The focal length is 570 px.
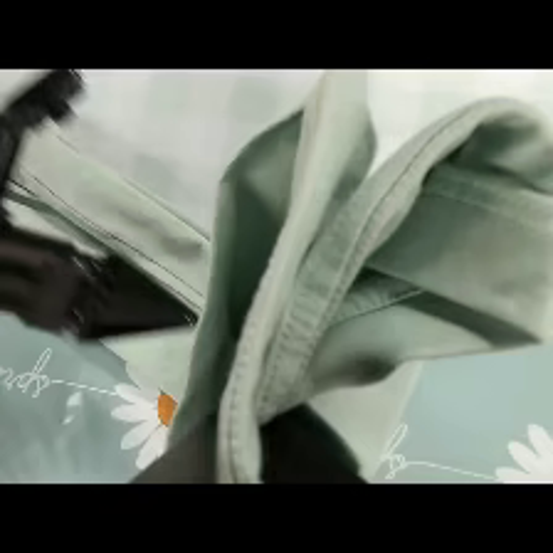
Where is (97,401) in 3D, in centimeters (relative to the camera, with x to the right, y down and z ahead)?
(-12.6, 8.2, 50.3)

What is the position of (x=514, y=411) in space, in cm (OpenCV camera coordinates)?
(20.8, 7.8, 43.0)

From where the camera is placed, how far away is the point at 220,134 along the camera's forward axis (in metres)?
0.499

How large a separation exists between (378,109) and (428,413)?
0.252 m

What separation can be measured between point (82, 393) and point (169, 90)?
28.5 centimetres

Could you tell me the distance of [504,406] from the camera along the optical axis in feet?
1.417

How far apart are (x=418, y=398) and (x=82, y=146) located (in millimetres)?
371

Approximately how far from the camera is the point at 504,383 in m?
0.433

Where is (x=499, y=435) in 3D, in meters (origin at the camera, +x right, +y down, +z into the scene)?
(0.197, 0.097, 0.430)

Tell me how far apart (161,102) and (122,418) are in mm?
286

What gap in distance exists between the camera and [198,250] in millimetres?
488

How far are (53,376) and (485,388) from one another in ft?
1.202

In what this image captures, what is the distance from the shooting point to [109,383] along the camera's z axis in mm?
502

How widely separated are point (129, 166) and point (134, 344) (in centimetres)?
16.2

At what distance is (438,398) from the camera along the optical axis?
0.443 metres

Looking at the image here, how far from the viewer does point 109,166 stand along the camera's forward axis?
51.9 centimetres

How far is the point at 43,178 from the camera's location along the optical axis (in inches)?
20.50

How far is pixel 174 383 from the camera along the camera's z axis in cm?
48.8
